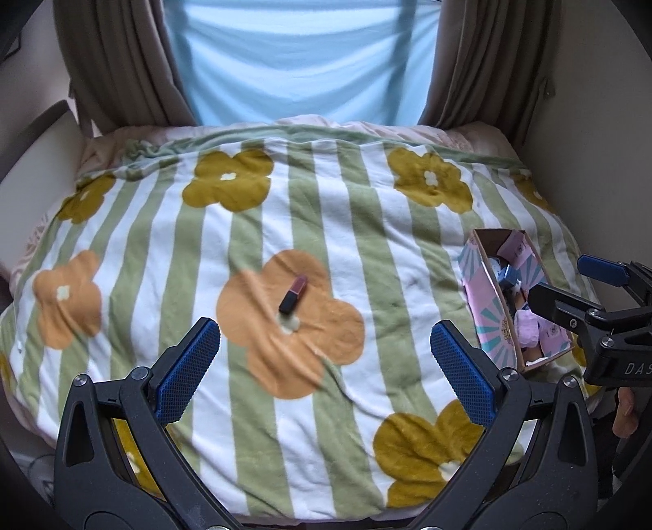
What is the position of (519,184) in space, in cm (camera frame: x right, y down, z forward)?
(76.0, -25.9, 74.7)

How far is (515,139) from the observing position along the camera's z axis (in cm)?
86.9

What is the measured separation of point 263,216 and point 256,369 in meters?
0.331

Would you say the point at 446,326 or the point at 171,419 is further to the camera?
the point at 446,326

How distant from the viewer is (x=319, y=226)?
56.8 cm

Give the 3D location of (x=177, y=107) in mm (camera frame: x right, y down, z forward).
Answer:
(-576, -555, 734)

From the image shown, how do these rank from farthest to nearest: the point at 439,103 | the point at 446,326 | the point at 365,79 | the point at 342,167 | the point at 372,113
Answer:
the point at 372,113 → the point at 365,79 → the point at 439,103 → the point at 342,167 → the point at 446,326

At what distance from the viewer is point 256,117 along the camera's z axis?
99.4 centimetres

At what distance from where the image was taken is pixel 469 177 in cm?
65.8

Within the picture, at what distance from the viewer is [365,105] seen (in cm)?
100.9

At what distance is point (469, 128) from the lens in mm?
857

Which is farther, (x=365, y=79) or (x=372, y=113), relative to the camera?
(x=372, y=113)

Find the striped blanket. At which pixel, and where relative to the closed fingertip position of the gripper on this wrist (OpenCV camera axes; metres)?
[350,261], offset (0.050, -0.012, 0.389)

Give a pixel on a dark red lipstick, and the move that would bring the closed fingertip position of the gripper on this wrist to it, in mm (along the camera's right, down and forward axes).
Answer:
(294,294), offset (-60, 48, 332)

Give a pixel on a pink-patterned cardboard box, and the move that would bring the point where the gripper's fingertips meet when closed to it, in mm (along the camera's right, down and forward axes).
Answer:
(487,301), offset (315, 67, 281)

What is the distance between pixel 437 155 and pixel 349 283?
525 millimetres

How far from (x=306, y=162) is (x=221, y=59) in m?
0.653

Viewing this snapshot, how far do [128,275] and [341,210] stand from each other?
522 millimetres

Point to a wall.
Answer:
[602,122]

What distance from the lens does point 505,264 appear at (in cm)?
52.2

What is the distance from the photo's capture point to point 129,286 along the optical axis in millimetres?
415
